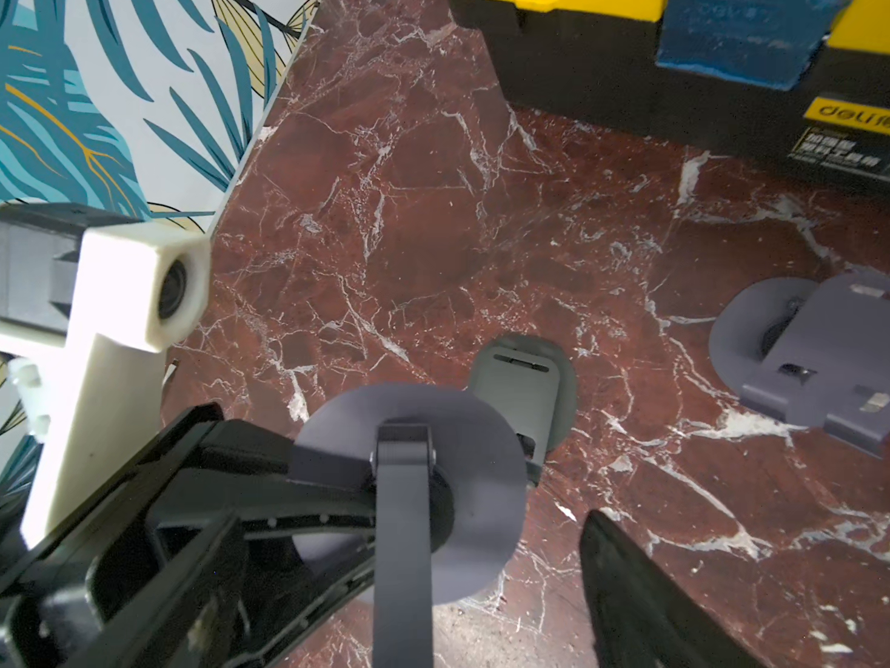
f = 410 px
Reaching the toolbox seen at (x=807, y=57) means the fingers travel 18.1 cm to the right, 9.6 cm up and 15.1 cm forward.
